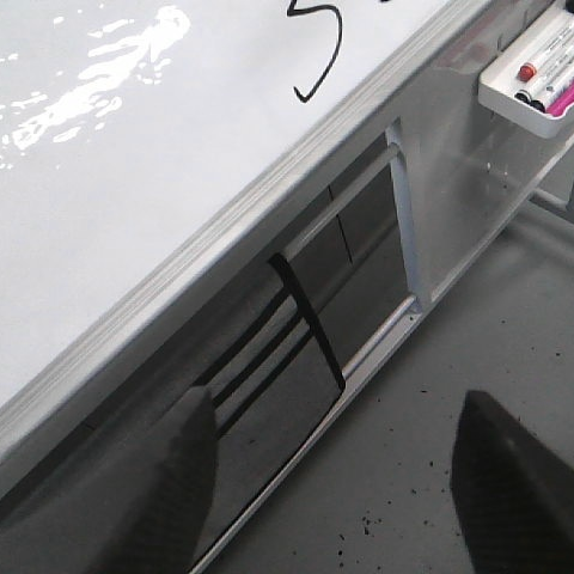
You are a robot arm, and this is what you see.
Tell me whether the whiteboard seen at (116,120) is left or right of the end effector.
left
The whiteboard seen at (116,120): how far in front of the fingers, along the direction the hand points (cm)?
20.0
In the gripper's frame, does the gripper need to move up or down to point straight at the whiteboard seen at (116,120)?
up
